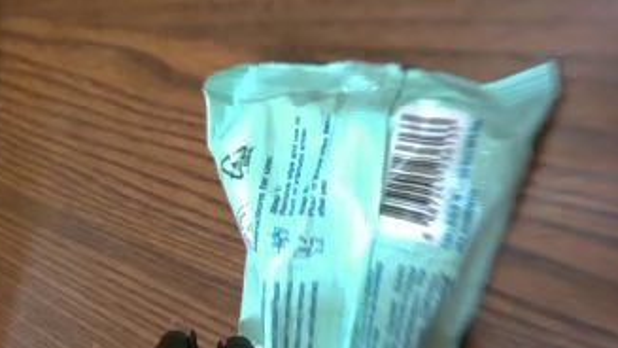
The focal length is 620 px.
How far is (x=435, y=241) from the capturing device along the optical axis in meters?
0.14

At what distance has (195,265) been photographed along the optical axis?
20.0cm

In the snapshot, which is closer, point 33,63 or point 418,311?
point 418,311

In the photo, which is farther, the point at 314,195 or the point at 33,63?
the point at 33,63

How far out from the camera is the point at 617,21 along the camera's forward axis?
140 millimetres

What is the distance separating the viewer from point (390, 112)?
14.0 centimetres

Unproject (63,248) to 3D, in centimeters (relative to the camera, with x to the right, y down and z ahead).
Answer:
(-9.7, 3.0, 23.2)

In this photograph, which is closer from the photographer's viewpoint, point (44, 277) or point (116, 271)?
point (116, 271)

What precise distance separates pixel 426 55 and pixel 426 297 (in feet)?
0.20

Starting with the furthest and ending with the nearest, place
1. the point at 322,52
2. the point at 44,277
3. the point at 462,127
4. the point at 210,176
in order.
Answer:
1. the point at 44,277
2. the point at 210,176
3. the point at 322,52
4. the point at 462,127

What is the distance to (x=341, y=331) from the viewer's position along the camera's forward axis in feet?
0.49

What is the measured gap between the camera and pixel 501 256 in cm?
15.5

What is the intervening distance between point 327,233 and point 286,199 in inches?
0.49

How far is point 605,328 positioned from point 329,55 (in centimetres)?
9.2

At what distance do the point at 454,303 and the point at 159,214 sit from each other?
0.10 m

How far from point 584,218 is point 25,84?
20.5 cm

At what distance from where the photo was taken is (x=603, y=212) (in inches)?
5.70

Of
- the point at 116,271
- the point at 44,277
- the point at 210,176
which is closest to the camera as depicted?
the point at 210,176

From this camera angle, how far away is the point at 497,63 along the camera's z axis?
0.15m

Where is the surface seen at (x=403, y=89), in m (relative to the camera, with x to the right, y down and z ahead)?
(0.021, -0.020, 0.147)

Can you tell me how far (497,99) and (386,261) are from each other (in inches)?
1.82

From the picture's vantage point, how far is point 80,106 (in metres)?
0.22

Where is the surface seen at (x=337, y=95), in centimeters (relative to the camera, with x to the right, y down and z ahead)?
(0.6, -1.9, 14.8)
